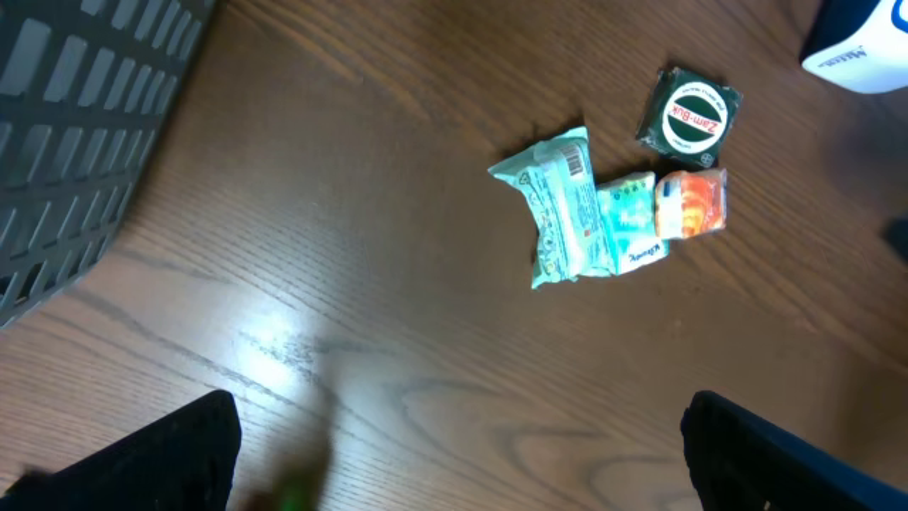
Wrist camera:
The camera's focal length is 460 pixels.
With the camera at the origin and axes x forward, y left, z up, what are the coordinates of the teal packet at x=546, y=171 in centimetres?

(34.5, -6.7, 6.4)

